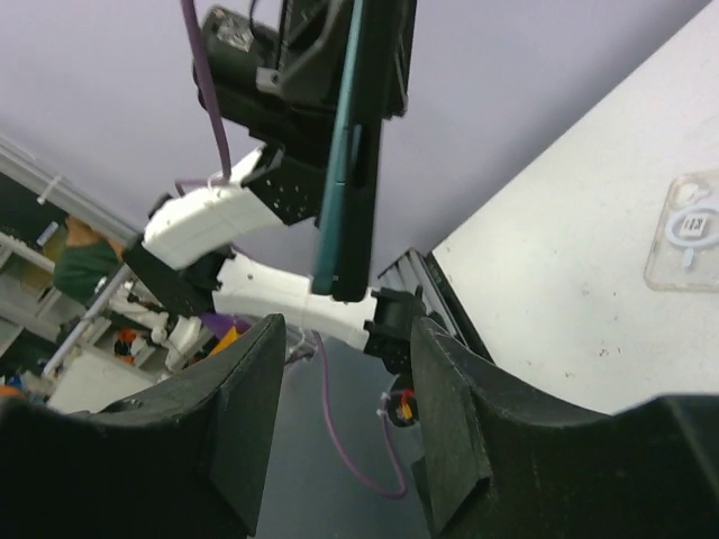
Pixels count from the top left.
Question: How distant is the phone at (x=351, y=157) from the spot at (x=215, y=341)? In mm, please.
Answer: 1399 mm

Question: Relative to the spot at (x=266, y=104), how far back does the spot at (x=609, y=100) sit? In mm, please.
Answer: 367 mm

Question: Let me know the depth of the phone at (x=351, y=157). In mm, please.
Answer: 140 mm

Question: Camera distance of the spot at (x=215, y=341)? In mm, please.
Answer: 1433 mm

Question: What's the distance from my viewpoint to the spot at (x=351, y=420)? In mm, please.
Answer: 693 mm

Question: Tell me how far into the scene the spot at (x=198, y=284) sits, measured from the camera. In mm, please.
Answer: 510 mm

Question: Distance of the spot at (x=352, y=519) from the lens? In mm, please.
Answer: 578 mm

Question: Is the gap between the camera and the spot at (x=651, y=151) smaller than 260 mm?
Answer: nope

